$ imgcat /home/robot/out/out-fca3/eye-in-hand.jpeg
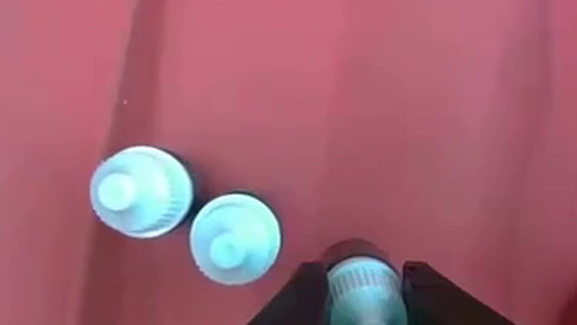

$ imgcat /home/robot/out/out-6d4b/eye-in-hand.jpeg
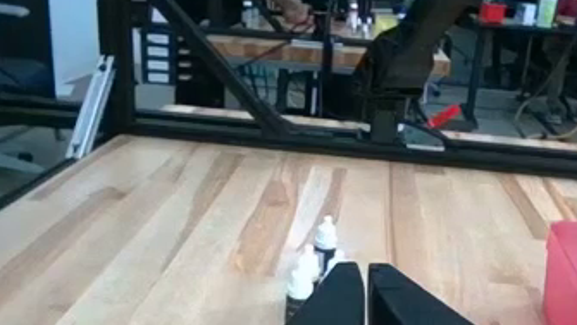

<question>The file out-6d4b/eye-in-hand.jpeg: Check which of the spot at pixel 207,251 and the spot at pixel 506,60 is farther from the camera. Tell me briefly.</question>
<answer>The spot at pixel 506,60 is the farther one.</answer>
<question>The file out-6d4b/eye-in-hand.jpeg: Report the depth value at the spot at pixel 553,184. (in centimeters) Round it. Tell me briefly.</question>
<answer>About 70 cm from the camera.</answer>
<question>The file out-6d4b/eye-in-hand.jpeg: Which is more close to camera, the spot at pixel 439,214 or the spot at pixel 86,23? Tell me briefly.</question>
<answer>The closer one is the spot at pixel 439,214.</answer>
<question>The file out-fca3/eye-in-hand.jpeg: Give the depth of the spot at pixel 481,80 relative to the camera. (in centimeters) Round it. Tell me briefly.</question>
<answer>15 cm or so.</answer>
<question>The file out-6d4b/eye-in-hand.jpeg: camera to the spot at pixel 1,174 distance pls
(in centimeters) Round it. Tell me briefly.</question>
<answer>About 267 cm.</answer>
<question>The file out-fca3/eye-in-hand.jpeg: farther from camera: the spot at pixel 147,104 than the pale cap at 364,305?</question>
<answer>Yes.</answer>
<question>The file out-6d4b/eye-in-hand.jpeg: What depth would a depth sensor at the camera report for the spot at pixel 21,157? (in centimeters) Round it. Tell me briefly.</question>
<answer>About 259 cm from the camera.</answer>
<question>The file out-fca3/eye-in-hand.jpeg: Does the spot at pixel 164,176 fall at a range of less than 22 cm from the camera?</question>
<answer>Yes.</answer>
